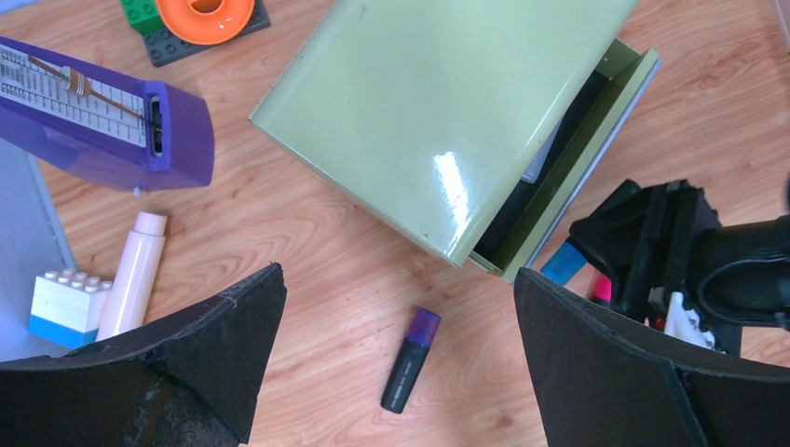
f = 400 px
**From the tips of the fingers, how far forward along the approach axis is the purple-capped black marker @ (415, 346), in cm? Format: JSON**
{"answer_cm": 7.7}

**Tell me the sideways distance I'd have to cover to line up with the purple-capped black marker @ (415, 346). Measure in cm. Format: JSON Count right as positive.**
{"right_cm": 1.5}

